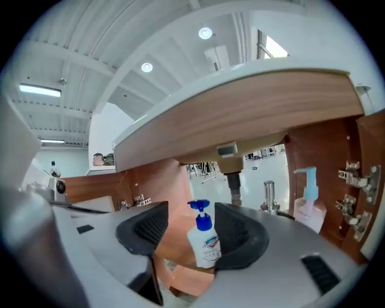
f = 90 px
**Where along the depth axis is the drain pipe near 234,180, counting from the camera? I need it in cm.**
23.9 centimetres.

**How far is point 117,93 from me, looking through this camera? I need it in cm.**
410.0 centimetres.

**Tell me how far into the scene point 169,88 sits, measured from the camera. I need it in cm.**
544.2 centimetres.

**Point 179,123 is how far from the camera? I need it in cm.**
11.4 centimetres.

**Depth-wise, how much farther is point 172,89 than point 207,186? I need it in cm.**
420.0 centimetres.

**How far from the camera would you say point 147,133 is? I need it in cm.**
14.1 centimetres.

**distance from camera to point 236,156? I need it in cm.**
21.6 centimetres.

